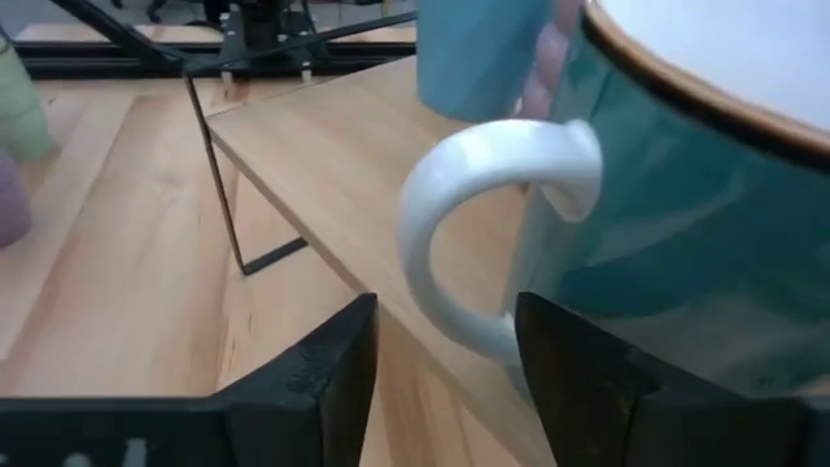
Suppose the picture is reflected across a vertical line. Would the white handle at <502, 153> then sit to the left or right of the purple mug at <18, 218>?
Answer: Left.
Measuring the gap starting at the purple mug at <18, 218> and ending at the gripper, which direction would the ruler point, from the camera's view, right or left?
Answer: Right.
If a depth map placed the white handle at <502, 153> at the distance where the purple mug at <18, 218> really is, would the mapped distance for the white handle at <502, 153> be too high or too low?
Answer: Too high.
